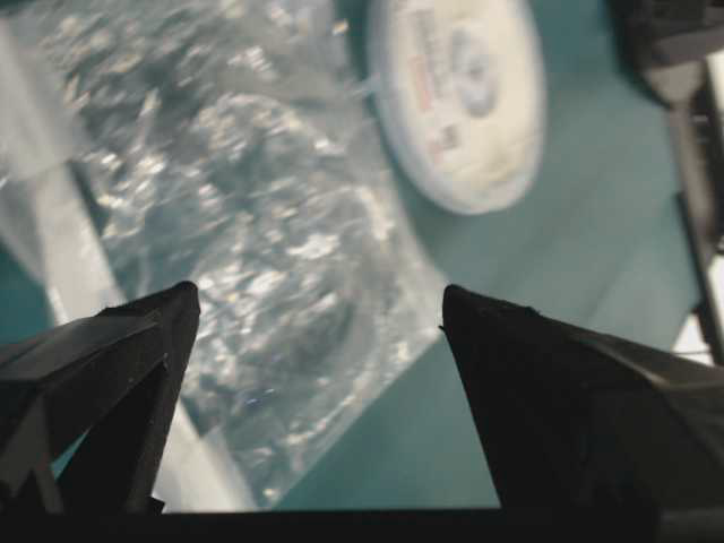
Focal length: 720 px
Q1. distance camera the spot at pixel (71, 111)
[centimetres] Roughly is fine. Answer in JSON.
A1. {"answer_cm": 25}

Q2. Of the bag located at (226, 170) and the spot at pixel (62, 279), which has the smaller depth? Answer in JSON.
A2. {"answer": "spot at pixel (62, 279)"}

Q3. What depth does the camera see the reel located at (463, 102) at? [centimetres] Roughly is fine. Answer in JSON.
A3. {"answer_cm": 42}

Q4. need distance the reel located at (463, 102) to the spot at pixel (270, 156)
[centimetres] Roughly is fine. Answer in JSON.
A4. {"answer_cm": 16}

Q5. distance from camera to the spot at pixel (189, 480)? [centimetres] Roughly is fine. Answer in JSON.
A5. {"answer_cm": 27}

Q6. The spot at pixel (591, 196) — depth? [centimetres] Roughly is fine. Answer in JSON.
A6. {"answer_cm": 56}

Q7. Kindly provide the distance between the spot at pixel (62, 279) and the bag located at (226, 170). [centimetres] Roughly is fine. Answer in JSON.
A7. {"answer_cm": 8}

